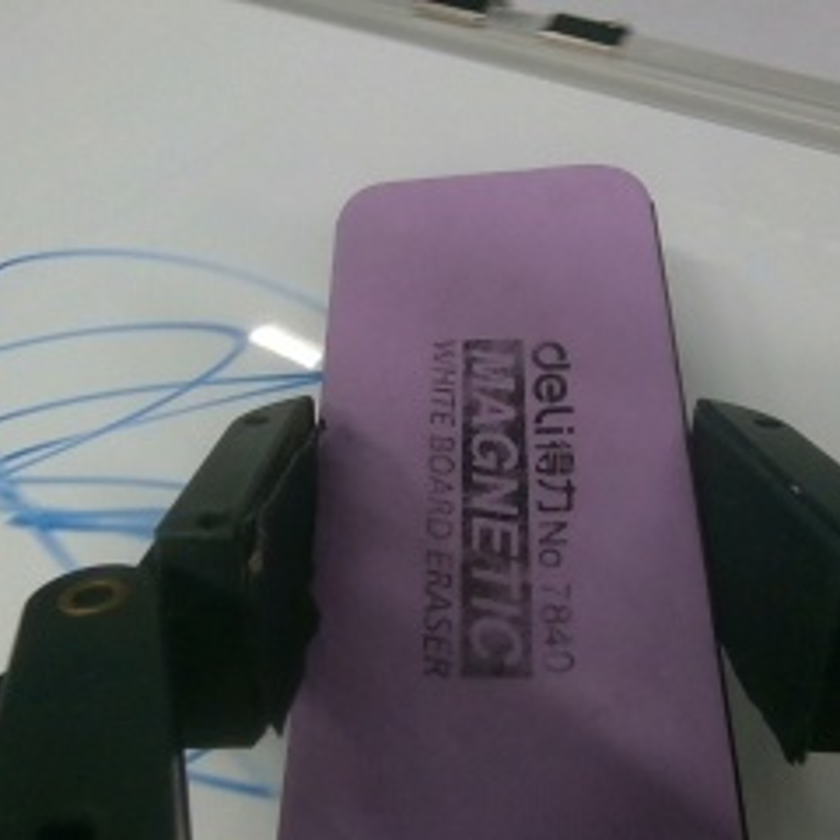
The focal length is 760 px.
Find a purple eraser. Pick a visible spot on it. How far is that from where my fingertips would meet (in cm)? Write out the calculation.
Where the fingertips would meet: at (486, 464), depth ≈ 11.2 cm
Purple eraser: at (512, 705), depth ≈ 7.7 cm
Forward = object depth − fingertip depth = 7.7 − 11.2 = -3.5 cm
Right of the fingertips ≈ 0.0 cm
Down from the fingertips ≈ 2.3 cm
Distance = √(forward² + right² + down²) = √((-3.5)² + 0.0² + 2.3²) = 4.2 cm
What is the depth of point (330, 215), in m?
0.160
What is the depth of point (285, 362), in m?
0.146
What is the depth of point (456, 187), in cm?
10.6
